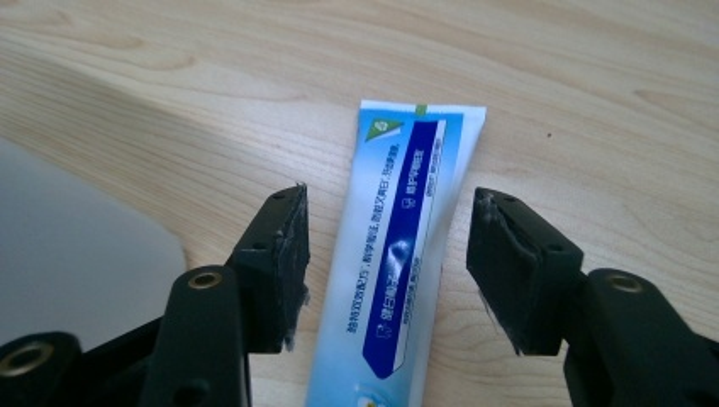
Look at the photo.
[request] How far does pixel [397, 19] lie from the point of view of this shot in mm? No need to be exact. Leave out the unit.
[reply] 200
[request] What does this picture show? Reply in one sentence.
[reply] The picture shows the open black jaws of a gripper positioned around a blue and white tube printed with Chinese characters.
[request] Quick check: how far is pixel [139, 138] from pixel [190, 251] in mm? No need to be exact. Leave out the unit.
[reply] 66
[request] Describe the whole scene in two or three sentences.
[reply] A light blue and white tube with a dark blue stripe and Chinese writing lies on a pale wood-grain surface. Two black gripper fingers with worn, frayed pads are on either side of it. A plain whitish shape with a rounded corner is at the left edge.
[request] Please tell me the depth of the blue-and-white tube near [399, 255] as seen from the camera. Report lengths in mm. No need to be exact. Leave out the unit.
[reply] 131
[request] distance the blue-and-white tube near [399, 255] and pixel [102, 117]
Report lengths in mm. No need to be exact. Leave out the unit.
[reply] 166
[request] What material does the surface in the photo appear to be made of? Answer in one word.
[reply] Wood
